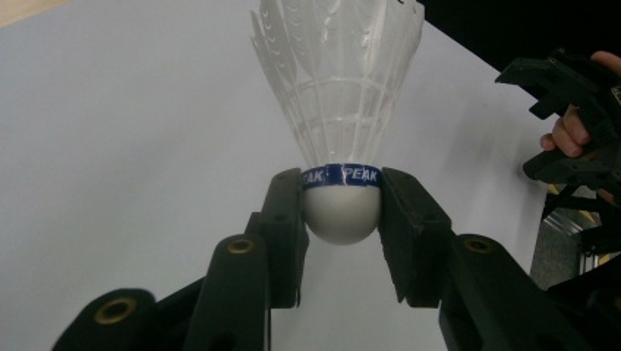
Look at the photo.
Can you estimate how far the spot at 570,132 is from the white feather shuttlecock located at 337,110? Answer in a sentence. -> In the real scene, the white feather shuttlecock located at 337,110 and the spot at 570,132 are separated by 30.3 cm, point to point.
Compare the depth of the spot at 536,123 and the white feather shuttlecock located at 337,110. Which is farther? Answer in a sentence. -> Measured from the camera, the farther of the spot at 536,123 and the white feather shuttlecock located at 337,110 is the spot at 536,123.
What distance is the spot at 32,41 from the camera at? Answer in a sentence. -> The distance from the camera to the spot at 32,41 is 25.8 cm.
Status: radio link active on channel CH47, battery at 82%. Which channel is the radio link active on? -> CH47
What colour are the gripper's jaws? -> The gripper's jaws are black.
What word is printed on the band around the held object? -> PEAK
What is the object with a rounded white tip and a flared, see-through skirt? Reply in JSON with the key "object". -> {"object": "shuttlecock"}
